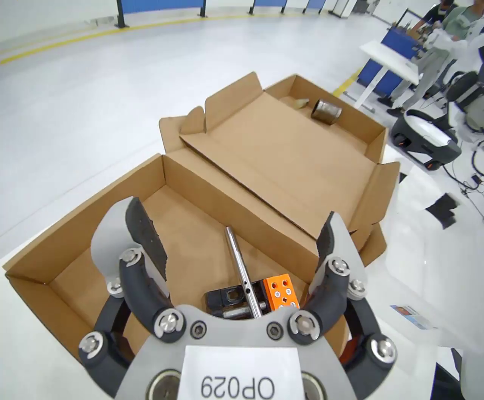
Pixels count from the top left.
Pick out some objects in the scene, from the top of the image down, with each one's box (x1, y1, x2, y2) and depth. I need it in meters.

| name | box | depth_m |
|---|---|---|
| blue partition panel | [357, 28, 418, 95] | 2.104 |
| white table | [344, 41, 419, 113] | 1.584 |
| brown cardboard box | [179, 73, 399, 250] | 0.339 |
| metal cylinder | [311, 100, 342, 125] | 0.513 |
| brown cardboard box | [4, 106, 385, 358] | 0.302 |
| metal cylinder | [225, 227, 262, 318] | 0.215 |
| orange metal block | [264, 274, 299, 311] | 0.215 |
| metal cylinder | [223, 301, 267, 319] | 0.211 |

